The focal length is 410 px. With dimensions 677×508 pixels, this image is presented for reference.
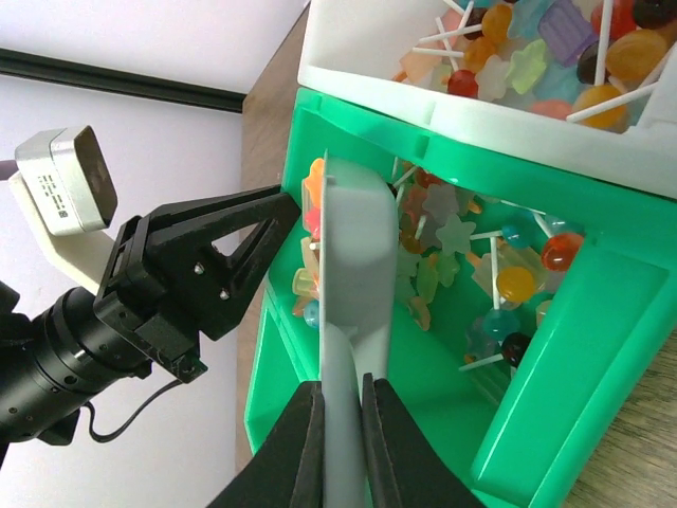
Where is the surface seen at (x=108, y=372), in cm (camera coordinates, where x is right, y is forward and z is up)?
(-12.5, 22.4, -6.5)

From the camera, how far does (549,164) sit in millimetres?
99

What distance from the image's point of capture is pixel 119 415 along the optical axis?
673mm

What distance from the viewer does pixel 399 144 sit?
0.425 feet

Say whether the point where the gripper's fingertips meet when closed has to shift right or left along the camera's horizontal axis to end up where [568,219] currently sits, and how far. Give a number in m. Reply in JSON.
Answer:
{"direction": "right", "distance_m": 0.057}

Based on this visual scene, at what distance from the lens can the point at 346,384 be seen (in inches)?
3.53

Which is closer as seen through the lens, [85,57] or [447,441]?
[447,441]

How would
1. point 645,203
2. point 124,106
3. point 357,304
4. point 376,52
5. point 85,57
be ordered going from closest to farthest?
point 645,203 → point 357,304 → point 376,52 → point 85,57 → point 124,106

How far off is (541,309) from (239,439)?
625mm

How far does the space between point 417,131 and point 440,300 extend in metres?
0.124

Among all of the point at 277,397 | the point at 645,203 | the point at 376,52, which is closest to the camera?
the point at 645,203

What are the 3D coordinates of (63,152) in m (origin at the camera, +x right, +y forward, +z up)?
(-0.116, 0.174, 0.043)

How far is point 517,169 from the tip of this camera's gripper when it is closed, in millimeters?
71

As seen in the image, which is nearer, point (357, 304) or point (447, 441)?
point (357, 304)

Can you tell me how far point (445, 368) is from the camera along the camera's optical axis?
0.202 meters

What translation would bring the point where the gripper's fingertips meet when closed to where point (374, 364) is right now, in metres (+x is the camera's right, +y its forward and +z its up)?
(0.010, 0.028, 0.001)

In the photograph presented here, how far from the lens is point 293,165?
227mm

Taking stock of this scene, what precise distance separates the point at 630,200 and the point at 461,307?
118 mm

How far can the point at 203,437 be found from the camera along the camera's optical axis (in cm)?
72.9

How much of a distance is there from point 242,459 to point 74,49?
2.183 ft

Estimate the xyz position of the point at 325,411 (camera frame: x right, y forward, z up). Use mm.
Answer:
(-2, 80, -31)

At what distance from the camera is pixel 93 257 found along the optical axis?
208 millimetres

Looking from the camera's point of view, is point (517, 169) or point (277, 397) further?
point (277, 397)

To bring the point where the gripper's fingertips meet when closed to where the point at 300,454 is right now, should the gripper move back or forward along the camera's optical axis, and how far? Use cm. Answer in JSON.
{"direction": "back", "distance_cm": 3.4}

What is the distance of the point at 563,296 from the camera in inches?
4.53
